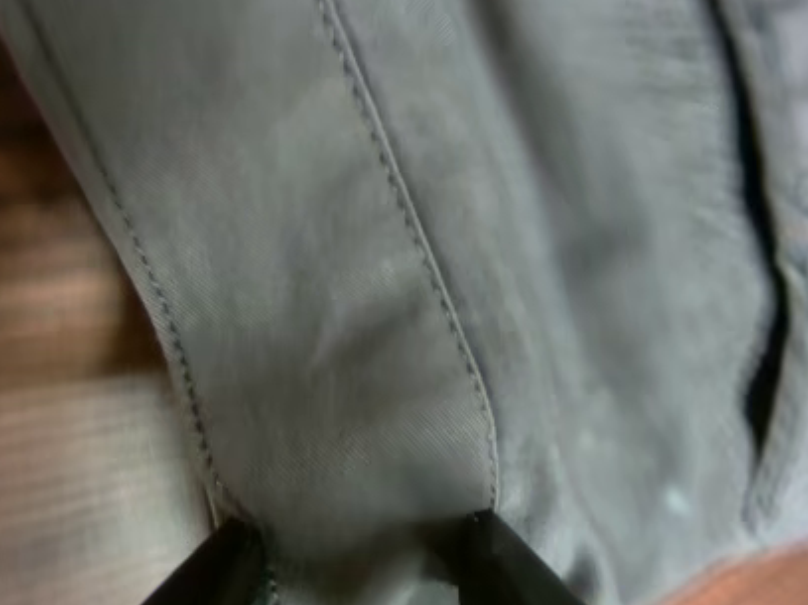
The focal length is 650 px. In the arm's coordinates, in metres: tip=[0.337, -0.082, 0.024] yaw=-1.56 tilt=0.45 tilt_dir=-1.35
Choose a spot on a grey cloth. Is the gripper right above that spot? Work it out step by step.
Grey cloth: pixel (396, 139)
Spot straight below the gripper: (303, 442)
Gap right in the image ≈ 0.021 m
Gap up in the image ≈ 0.053 m
Image right, in the arm's axes = (cos(yaw), sin(yaw)) = (cos(-1.56), sin(-1.56)) = (0.011, -1.000)
Image up, in the arm's axes = (-sin(yaw), cos(yaw)) = (1.000, 0.011)
Move = gap right · image right + gap up · image up = 0.021 · (0.011, -1.000) + 0.053 · (1.000, 0.011) = (0.053, -0.020) m
Target = tip + move = (0.337, -0.082) + (0.053, -0.020) = (0.390, -0.102) m
Distance to move = √(0.053² + (-0.020)²) = 0.057 m
Lined up (within 0.02 m)? 0.057 ≥ 0.02, so no
